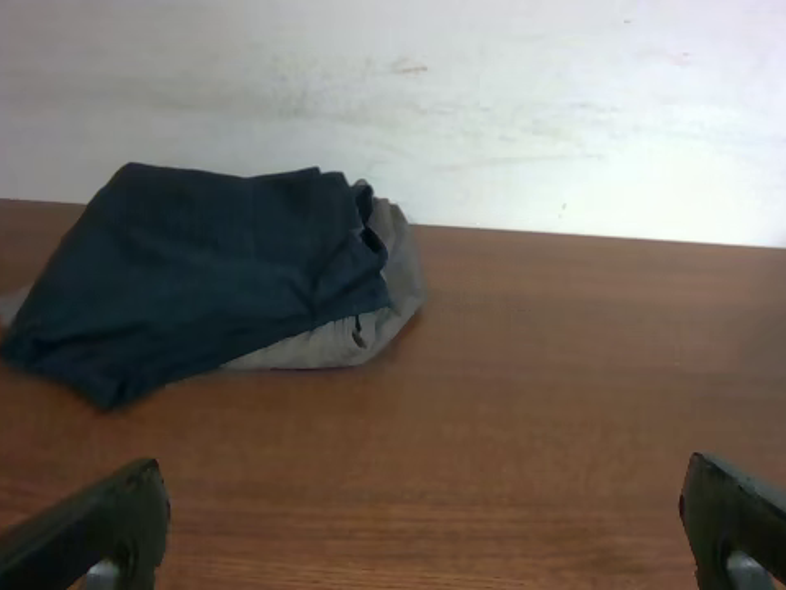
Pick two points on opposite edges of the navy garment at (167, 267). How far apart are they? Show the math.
True span ≈ 30.6 cm
Edges: (10, 326), (371, 193)
Apparent span = √((371 − 10)² + (326 − 193)²) = 385 px
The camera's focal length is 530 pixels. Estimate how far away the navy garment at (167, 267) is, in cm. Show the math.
Distance from the camera = focal length × true span / apparent span = 530 × 30.6 / 385 = 42.1 cm
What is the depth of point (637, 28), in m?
0.512
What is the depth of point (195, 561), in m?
0.257
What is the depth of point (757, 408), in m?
0.379
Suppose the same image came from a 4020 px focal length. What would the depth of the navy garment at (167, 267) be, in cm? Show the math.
Distance from the camera = focal length × true span / apparent span = 4020 × 30.6 / 385 = 319.5 cm
